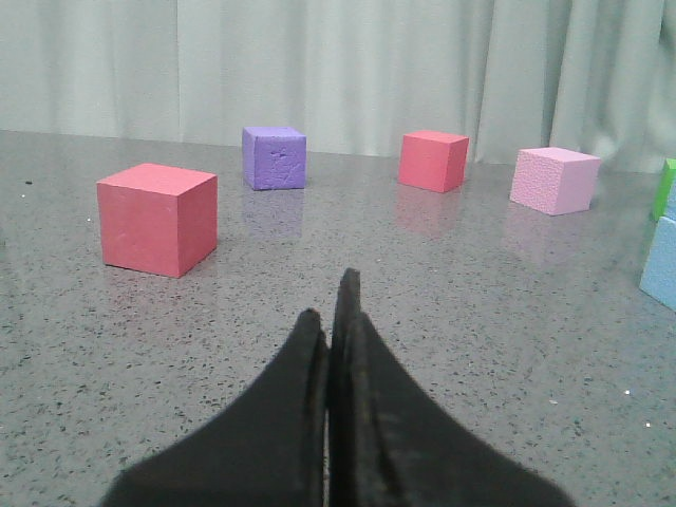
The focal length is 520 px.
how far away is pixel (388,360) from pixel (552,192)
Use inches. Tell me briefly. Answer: The distance from pixel (552,192) to pixel (388,360) is 20.3 in.
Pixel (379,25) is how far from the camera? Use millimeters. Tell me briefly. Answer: Pixel (379,25) sits 718 mm from the camera.
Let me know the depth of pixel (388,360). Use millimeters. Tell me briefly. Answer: From where the picture was taken, pixel (388,360) is about 90 mm away.
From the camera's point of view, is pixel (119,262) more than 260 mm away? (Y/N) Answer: Y
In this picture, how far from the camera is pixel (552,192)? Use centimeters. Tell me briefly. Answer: The distance between the lens and pixel (552,192) is 55.4 cm.
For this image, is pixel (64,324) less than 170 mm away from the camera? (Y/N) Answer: N
